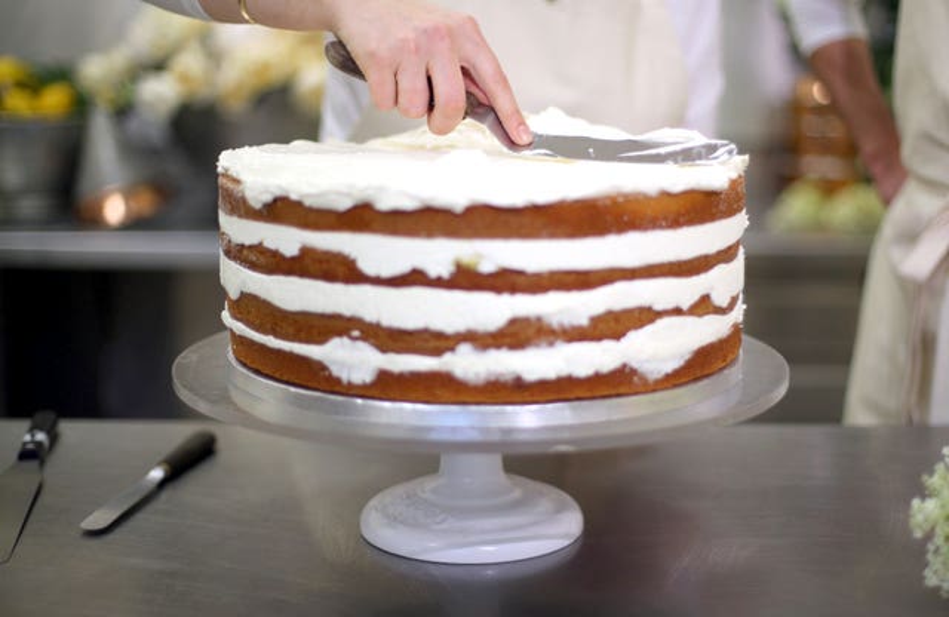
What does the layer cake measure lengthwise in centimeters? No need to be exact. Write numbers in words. twenty-five centimetres
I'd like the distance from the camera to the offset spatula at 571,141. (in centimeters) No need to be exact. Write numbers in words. one hundred four centimetres
